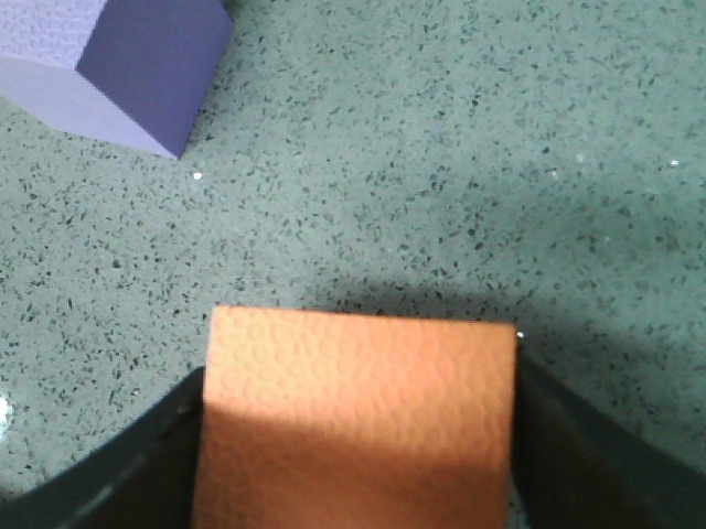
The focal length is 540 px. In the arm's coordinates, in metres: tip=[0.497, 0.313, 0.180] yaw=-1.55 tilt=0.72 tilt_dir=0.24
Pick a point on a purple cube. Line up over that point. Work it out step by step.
Purple cube: at (111, 71)
Where the gripper would land: (363, 400)
Gap right in the picture: about -0.072 m
Gap up in the picture: about 0.096 m
Picture right, in the arm's axes = (cos(yaw), sin(yaw)) = (cos(-1.55), sin(-1.55)) = (0.021, -1.000)
Picture up, in the arm's axes = (-sin(yaw), cos(yaw)) = (1.000, 0.021)
Move = gap right * picture right + gap up * picture up = -0.072 * (0.021, -1.000) + 0.096 * (1.000, 0.021) = (0.094, 0.074) m
Target = tip + move = (0.497, 0.313) + (0.094, 0.074) = (0.591, 0.387) m
Distance to move = sqrt(0.094^2 + 0.074^2) = 0.120 m
Lined up before the move (within 0.02 m)? 0.120 >= 0.02, so no
